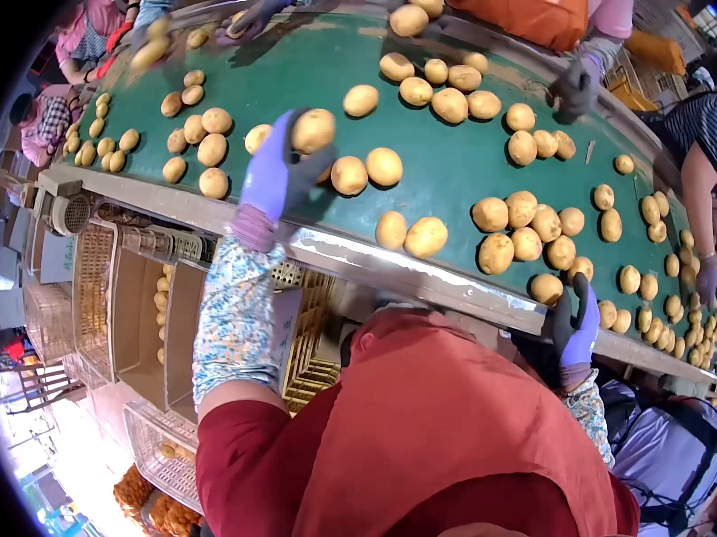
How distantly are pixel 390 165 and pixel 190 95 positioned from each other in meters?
0.443

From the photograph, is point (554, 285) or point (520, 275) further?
point (520, 275)

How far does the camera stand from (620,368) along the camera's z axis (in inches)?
35.84

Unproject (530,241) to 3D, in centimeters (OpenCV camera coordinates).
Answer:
(25.1, -4.3, 34.7)

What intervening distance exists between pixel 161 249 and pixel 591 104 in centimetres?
124.2

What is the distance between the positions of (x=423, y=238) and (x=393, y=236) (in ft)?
0.133

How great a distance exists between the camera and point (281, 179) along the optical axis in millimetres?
264

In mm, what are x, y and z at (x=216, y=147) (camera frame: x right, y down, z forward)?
(-248, -207, 395)

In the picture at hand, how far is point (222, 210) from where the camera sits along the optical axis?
15.14 inches

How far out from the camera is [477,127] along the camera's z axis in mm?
402

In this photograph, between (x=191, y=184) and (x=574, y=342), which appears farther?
(x=191, y=184)

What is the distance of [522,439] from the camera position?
170 mm

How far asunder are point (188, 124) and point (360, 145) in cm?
32.8

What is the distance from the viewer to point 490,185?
1.307ft

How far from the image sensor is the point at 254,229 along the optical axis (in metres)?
0.260

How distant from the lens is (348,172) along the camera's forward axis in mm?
371

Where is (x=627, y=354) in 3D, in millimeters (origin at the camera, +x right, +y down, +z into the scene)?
(532, 168, 328)

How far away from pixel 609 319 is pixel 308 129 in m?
0.573

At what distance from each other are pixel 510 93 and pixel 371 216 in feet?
1.237

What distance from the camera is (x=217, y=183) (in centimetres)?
38.2

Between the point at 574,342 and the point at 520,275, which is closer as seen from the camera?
the point at 574,342

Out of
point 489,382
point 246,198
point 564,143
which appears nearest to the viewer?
point 489,382

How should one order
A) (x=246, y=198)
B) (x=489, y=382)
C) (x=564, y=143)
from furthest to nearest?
1. (x=564, y=143)
2. (x=246, y=198)
3. (x=489, y=382)
